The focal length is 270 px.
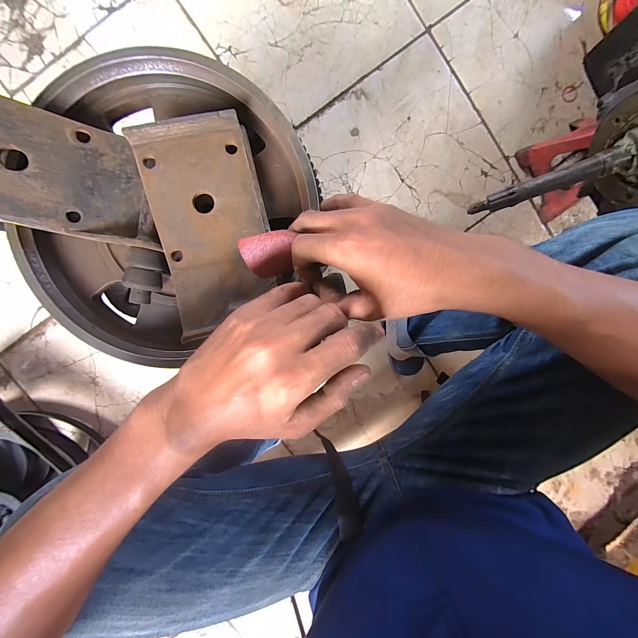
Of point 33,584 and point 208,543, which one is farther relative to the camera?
point 208,543

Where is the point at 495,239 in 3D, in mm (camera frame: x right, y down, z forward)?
(114, -51, 175)

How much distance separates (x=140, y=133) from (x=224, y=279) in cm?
14.5

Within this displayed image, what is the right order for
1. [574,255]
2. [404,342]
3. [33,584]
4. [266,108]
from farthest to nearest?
1. [404,342]
2. [266,108]
3. [574,255]
4. [33,584]

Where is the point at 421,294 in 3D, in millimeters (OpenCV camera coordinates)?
(67, -16, 177)

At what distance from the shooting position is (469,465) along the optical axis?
1.070 ft

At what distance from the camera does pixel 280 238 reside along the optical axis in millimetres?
209

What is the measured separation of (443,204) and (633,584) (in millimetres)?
624

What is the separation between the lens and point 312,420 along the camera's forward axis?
0.553ft

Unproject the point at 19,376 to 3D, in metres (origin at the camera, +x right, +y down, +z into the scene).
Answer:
(-0.680, 0.129, 0.616)

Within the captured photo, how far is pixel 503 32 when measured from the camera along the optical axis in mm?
577

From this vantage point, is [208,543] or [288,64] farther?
[288,64]

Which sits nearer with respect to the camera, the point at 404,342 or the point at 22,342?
the point at 404,342

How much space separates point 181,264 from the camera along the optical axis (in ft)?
0.899

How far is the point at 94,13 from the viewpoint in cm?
54.5

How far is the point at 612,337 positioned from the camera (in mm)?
163

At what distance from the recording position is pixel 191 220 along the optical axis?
0.267 m

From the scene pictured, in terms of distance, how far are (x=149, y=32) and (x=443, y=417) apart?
89.5cm

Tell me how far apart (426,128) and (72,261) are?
68.5 cm

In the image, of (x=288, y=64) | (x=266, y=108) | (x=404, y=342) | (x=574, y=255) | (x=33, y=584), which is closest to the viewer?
(x=33, y=584)

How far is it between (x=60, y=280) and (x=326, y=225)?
30.2cm

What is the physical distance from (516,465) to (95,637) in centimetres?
40.4

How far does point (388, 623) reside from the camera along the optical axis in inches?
7.36
